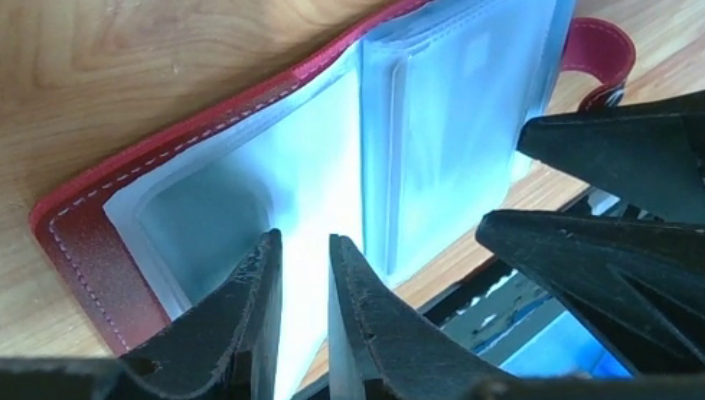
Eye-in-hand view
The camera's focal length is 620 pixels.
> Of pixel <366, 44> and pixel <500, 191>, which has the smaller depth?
Pixel <366, 44>
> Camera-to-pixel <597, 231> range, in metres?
Approx. 0.161 meters
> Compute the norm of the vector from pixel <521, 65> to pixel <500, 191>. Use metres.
Approx. 0.059 meters
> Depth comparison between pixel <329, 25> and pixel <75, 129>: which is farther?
Pixel <329, 25>
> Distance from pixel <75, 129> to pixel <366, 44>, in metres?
Approx. 0.064 meters
